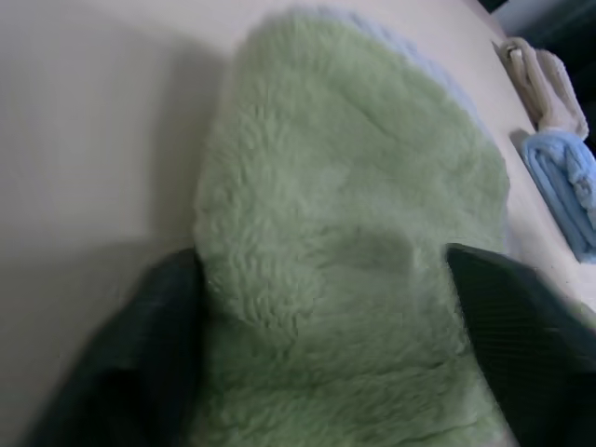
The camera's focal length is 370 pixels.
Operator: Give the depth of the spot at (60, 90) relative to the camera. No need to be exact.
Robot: 4 inches
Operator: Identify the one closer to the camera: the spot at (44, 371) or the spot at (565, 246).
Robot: the spot at (44, 371)
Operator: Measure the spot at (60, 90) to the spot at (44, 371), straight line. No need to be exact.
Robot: 3 inches
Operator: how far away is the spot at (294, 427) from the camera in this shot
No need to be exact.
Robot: 3 inches
